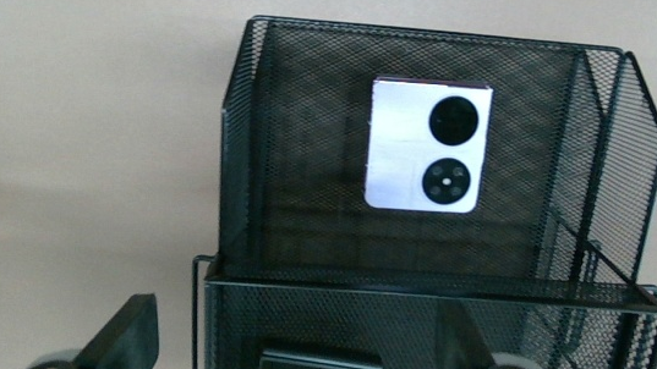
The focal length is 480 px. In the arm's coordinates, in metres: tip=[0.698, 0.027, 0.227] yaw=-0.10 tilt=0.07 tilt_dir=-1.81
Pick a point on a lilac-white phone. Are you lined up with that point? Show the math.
Lilac-white phone: at (426, 143)
Where the gripper would land: (318, 155)
Gap right in the image ≈ 0.071 m
Gap up in the image ≈ 0.026 m
Image right, in the arm's axes = (cos(yaw), sin(yaw)) = (cos(-0.10), sin(-0.10)) = (0.995, -0.100)
Image up, in the arm's axes = (-sin(yaw), cos(yaw)) = (0.100, 0.995)
Move = gap right × image right + gap up × image up = 0.071 × (0.995, -0.100) + 0.026 × (0.100, 0.995) = (0.073, 0.019) m
Goal = tip + move = (0.698, 0.027) + (0.073, 0.019) = (0.771, 0.046) m
Distance to move = √(0.073² + 0.019²) = 0.075 m
Lined up (within 0.02 m)? 0.075 ≥ 0.02, so no
